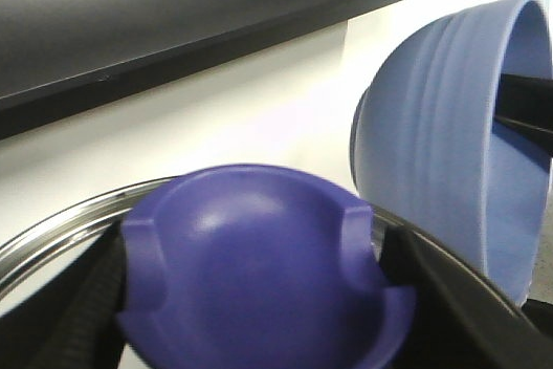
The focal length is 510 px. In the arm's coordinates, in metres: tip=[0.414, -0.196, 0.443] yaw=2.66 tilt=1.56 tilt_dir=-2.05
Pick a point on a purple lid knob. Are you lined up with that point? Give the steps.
Purple lid knob: at (259, 285)
Spot straight below the gripper: (261, 259)
Offset right in the picture ≈ 0.000 m
Offset up in the picture ≈ -0.015 m
Picture right, in the arm's axes = (cos(yaw), sin(yaw)) = (cos(2.66), sin(2.66)) = (-0.886, 0.463)
Picture up, in the arm's axes = (-sin(yaw), cos(yaw)) = (-0.463, -0.886)
Move = offset right * picture right + offset up * picture up = 0.000 * (-0.886, 0.463) + (-0.015) * (-0.463, -0.886) = (0.007, 0.013) m
New position = tip + move = (0.414, -0.196) + (0.007, 0.013) = (0.421, -0.183) m
Distance to move = sqrt(0.007^2 + 0.013^2) = 0.015 m
Lined up (within 0.02 m)? 0.015 < 0.02, so yes
